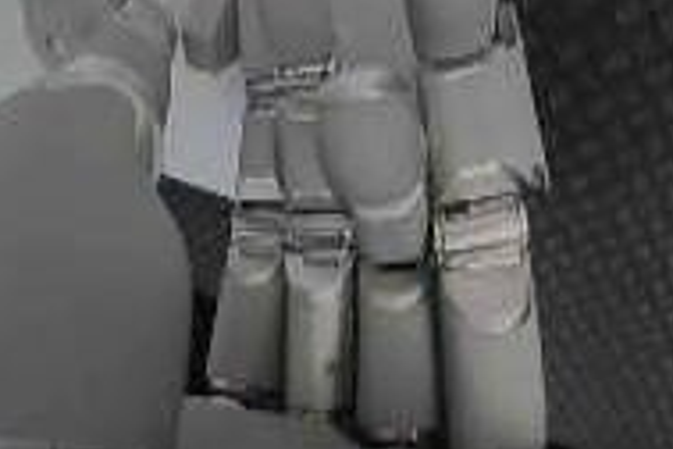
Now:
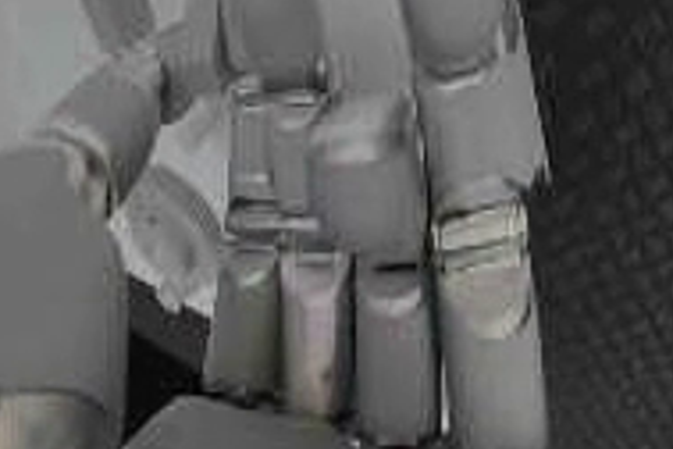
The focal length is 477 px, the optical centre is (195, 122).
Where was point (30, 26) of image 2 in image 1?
out of view
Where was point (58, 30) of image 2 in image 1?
out of view
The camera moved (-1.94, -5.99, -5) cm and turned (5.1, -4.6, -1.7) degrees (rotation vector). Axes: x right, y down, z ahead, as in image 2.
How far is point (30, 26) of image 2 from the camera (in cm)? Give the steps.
Match in image 1: out of view, so can't triangulate
Depth ≈ 21.7 cm
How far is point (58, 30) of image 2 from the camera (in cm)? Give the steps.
Match in image 1: out of view, so can't triangulate
Depth ≈ 20.4 cm
